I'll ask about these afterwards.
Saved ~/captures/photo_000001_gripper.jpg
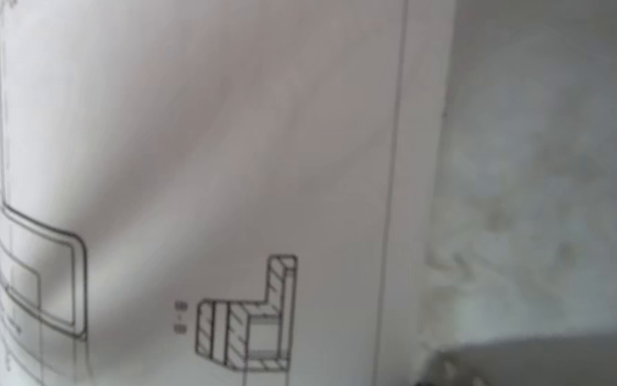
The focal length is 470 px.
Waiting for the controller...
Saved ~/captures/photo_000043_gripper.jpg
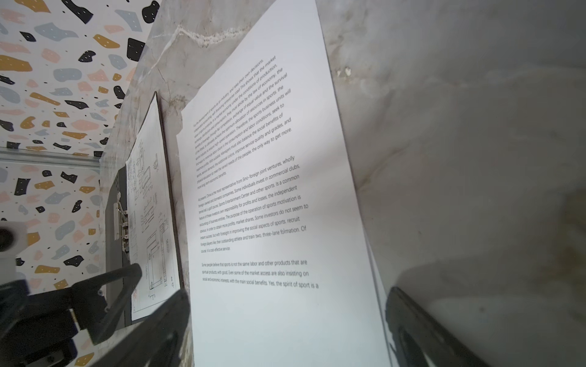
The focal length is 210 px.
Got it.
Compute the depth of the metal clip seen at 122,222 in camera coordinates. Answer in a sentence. The z-distance from the camera to the metal clip seen at 122,222 is 41 cm.
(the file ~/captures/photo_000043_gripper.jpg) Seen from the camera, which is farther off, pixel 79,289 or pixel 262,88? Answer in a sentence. From the camera's viewpoint, the farther of pixel 79,289 and pixel 262,88 is pixel 79,289.
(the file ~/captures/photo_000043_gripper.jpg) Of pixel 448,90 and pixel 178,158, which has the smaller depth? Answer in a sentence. Between pixel 448,90 and pixel 178,158, the one that comes first in depth is pixel 448,90.
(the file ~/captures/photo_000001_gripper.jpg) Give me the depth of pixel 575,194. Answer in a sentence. The distance from the camera to pixel 575,194 comes out to 9 cm.
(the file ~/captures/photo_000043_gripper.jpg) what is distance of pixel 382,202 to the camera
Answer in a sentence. From where the picture was taken, pixel 382,202 is about 10 cm away.
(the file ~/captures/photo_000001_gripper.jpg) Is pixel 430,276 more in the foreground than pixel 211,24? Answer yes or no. No.
